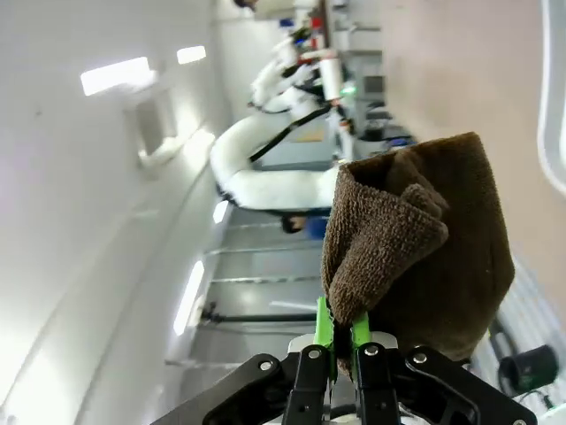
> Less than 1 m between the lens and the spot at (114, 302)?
No
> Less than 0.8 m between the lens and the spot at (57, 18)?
No
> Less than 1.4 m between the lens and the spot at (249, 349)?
No
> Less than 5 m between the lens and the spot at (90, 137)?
Yes
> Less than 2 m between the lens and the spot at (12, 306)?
Yes
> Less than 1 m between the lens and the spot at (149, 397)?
No
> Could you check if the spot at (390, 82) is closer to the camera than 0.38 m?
No
